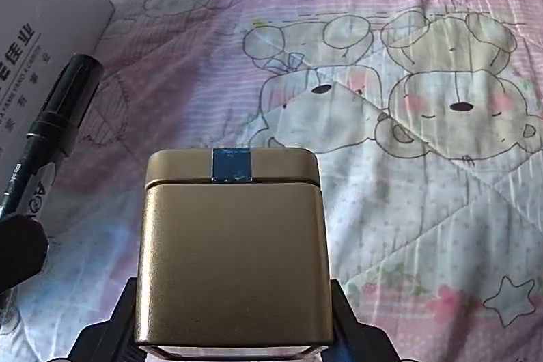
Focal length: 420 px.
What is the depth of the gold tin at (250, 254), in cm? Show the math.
Physical size ≈ 4.5 cm
Edges: (139, 254), (327, 254)
Size in the image = 327 − 139 = 188 px
Distance from the camera = focal length × physical size / size in the image = 420 × 4.5 / 188 = 10.1 cm
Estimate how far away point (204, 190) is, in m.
0.104
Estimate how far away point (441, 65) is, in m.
0.237
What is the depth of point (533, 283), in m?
0.162
